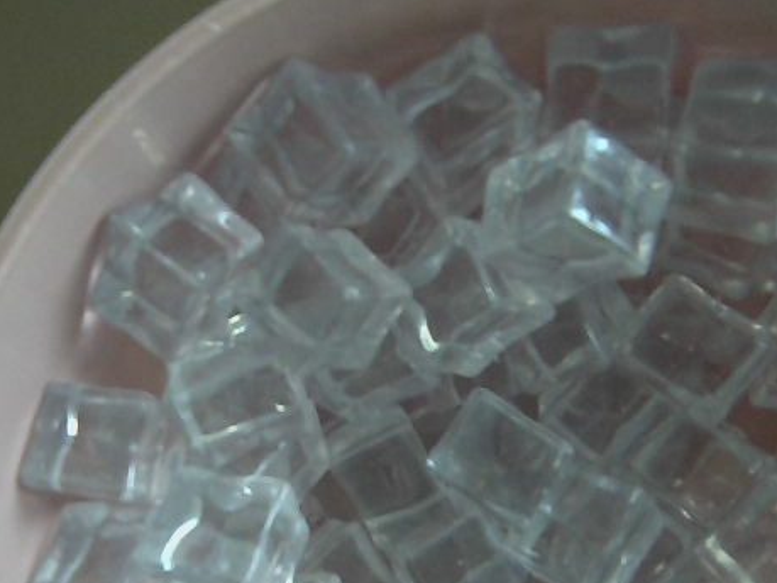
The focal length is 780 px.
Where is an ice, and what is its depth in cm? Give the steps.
Location: (99, 444)
Endpoints: (30, 432), (174, 452)
Apparent size = √((174 - 30)² + (452 - 432)²) = 145 px
Actual size ≈ 2.6 cm
Distance from the camera = focal length × actual size / apparent size = 780 × 2.6 / 145 = 14.0 cm
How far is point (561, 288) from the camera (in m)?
0.149
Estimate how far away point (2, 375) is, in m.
0.125
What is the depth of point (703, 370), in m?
0.161
